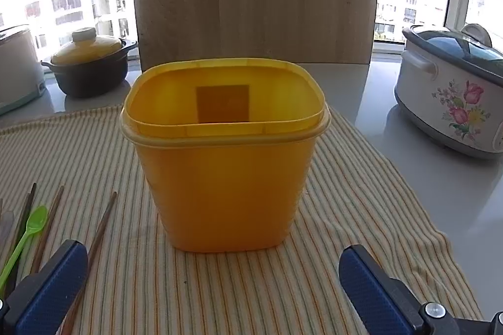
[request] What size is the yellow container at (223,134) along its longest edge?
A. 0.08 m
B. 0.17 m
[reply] B
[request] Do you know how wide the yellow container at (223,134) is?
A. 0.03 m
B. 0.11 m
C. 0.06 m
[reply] B
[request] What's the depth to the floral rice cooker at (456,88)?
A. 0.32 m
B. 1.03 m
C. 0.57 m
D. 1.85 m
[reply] A
